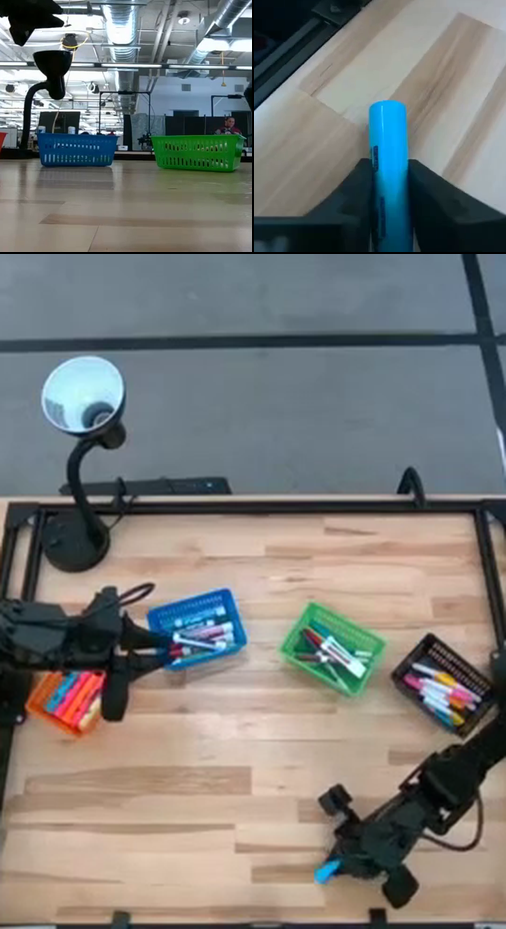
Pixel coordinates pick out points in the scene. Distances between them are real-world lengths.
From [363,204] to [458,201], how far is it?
2.7cm

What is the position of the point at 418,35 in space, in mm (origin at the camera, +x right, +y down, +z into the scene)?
(22, -52, 136)

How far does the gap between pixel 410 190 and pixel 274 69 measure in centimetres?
9.1

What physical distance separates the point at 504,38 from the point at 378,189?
0.379ft

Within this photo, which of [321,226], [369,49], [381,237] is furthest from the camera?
[369,49]

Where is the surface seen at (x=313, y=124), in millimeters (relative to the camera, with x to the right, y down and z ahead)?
(-32, -1, 109)

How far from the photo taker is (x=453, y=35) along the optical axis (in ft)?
0.453

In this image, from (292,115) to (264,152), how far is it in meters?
0.021

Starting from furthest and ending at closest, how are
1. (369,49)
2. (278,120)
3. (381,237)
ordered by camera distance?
(369,49)
(278,120)
(381,237)

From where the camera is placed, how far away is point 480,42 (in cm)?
13.7

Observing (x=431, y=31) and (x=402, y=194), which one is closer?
(x=402, y=194)

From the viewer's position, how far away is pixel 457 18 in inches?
5.65

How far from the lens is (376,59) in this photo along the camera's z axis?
0.418 ft

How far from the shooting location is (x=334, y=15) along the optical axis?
5.34 inches

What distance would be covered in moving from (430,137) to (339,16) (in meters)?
0.087

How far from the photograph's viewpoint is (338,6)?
0.139 meters

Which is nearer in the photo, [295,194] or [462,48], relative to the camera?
[295,194]

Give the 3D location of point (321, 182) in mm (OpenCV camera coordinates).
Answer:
(-25, 24, 99)

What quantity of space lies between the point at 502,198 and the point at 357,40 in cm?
10.6

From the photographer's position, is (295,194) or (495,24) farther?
(495,24)

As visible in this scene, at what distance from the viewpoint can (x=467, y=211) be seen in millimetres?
62

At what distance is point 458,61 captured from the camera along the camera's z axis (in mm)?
130

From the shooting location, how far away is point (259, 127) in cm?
10.7
